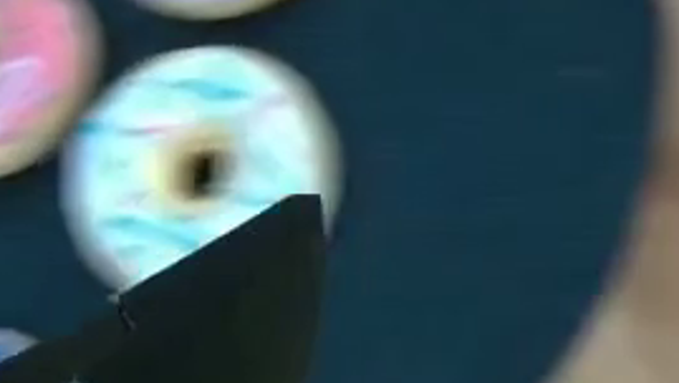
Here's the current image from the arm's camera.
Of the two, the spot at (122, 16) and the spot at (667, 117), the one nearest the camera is the spot at (667, 117).
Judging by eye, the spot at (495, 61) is 27.5 centimeters from the camera.
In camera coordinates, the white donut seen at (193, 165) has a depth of 27.5 centimeters.
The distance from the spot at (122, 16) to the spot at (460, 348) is 17.3 centimeters.
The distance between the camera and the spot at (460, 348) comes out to 26.4 centimeters.
